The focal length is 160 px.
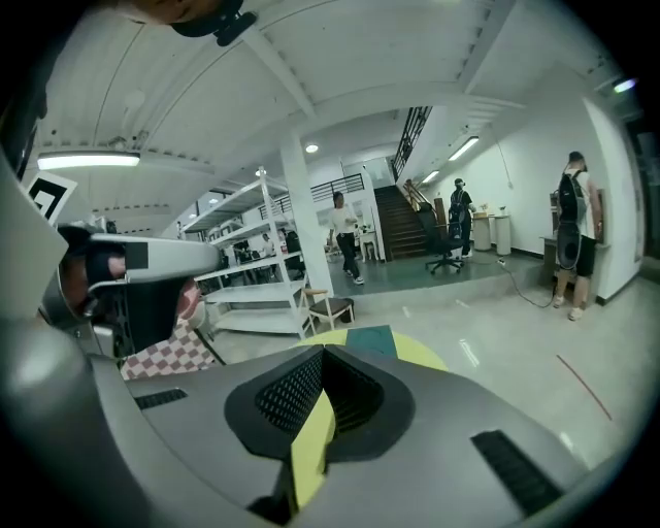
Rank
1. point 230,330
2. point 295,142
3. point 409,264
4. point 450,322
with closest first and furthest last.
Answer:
point 450,322 < point 295,142 < point 230,330 < point 409,264

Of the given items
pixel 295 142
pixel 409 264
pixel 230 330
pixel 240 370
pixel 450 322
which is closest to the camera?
pixel 240 370

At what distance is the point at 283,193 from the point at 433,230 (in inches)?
89.36

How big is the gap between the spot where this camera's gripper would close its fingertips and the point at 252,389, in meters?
0.056

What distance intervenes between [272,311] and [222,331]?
101.5 cm

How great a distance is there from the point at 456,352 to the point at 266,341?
2104 mm

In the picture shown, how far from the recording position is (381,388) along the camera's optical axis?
0.077 metres

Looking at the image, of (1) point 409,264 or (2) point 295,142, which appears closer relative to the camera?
(2) point 295,142

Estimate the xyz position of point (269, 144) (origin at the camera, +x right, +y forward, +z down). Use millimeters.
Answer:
(-790, 1720, -1651)

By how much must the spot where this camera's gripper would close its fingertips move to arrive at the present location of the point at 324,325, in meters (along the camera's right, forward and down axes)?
(-0.038, 1.860, 0.732)

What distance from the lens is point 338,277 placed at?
9.937 ft

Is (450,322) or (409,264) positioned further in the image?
(409,264)

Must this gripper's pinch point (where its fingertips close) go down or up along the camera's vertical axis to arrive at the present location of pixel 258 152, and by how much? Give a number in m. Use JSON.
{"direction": "up", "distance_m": 1.673}

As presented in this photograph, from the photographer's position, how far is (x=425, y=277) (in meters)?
2.017

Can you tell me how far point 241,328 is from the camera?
1.929 meters

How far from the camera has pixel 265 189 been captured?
1.391 m

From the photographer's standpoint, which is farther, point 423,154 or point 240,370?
point 423,154

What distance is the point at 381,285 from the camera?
7.108ft

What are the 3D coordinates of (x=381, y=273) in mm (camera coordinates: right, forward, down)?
(957, 2690, 142)

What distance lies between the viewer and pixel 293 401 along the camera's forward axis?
0.284 ft

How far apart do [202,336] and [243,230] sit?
1157 millimetres

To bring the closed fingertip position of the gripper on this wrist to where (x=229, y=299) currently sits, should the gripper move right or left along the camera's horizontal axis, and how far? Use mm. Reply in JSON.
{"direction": "left", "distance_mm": 1336}

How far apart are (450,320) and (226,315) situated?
3447mm

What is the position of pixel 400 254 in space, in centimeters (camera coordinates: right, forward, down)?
(175.3, 351.2, -28.2)

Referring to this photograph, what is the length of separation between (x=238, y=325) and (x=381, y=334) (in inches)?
90.15

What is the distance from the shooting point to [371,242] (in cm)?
402.1

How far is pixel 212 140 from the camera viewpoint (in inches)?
58.34
